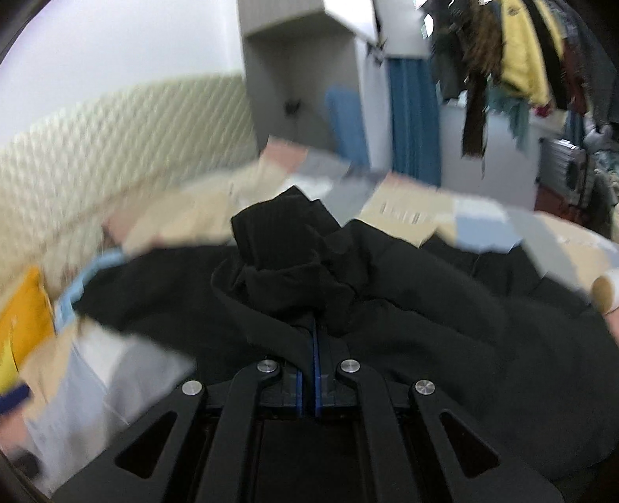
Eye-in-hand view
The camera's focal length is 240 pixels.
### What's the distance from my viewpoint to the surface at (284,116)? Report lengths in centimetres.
Roughly 127.4cm.

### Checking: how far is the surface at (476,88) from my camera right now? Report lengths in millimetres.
Roughly 792mm.

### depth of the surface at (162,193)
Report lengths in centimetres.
Roughly 63.2cm.

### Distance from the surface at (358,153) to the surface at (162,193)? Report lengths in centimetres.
Roughly 86.6cm.

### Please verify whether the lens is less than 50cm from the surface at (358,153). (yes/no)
No.

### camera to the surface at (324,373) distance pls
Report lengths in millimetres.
Roughly 81mm.

